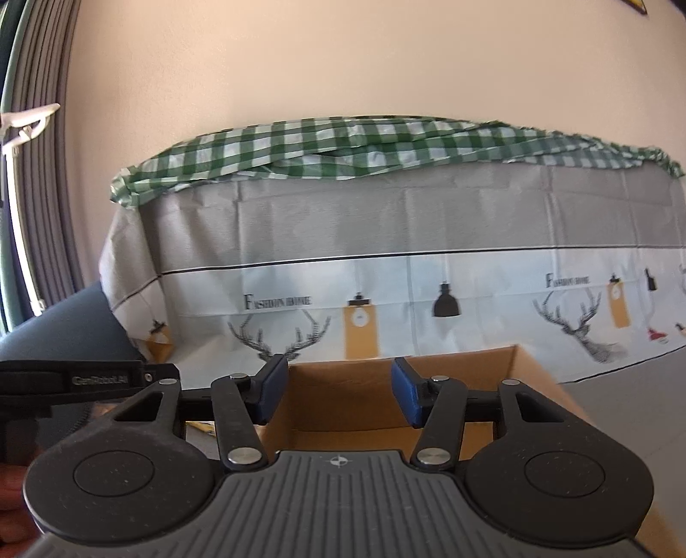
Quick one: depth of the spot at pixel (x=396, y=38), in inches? Somewhere near 24.0 in.
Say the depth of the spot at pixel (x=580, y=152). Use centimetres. Roughly 55.0 cm from the viewpoint.
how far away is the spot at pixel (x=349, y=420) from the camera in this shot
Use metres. 0.354 m.
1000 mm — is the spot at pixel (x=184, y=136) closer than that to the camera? Yes.
